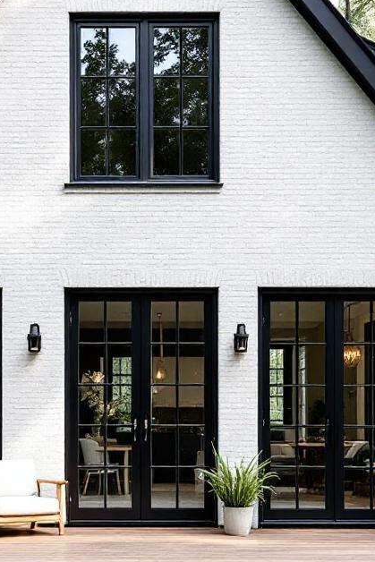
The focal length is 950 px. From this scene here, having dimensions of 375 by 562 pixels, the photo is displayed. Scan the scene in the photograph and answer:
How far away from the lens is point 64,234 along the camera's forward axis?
31.1 ft

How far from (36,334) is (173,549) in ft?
7.91

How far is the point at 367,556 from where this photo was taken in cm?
832

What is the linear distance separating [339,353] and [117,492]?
2.62m

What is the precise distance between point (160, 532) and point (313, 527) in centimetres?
154

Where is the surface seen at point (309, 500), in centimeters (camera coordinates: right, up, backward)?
(120, -217, -980)

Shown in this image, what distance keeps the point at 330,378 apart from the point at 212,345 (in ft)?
4.00

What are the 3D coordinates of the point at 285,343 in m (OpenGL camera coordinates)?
(0.99, -0.62, -9.76)

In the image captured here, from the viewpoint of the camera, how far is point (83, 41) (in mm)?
9527

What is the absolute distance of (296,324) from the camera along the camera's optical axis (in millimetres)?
9783

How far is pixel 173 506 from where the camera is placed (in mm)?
9669

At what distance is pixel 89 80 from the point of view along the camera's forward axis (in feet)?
31.3

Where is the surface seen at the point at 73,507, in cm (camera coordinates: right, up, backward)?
(-114, -224, -963)

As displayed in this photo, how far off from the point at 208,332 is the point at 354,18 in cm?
1394

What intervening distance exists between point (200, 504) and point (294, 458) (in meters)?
1.05

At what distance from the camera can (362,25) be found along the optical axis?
23.3m

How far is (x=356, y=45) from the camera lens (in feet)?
30.7

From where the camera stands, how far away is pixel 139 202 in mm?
9520
